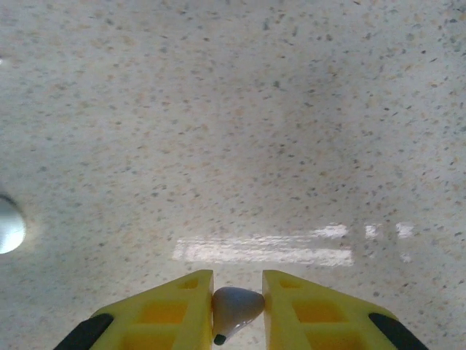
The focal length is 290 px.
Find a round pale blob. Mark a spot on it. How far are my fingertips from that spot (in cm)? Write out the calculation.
Where the fingertips would meet: pixel (238, 284), depth ≈ 9.3 cm
Round pale blob: pixel (12, 222), depth ≈ 22.9 cm
Forward = object depth − fingertip depth = 22.9 − 9.3 = 13.6 cm
Right of the fingertips ≈ -18.2 cm
Down from the fingertips ≈ 0.2 cm
Total distance = √(forward² + right² + down²) = √(13.6² + (-18.2)² + 0.2²) = 22.7 cm
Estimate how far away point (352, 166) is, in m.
0.162
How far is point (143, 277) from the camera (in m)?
0.226
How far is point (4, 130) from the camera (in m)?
0.221
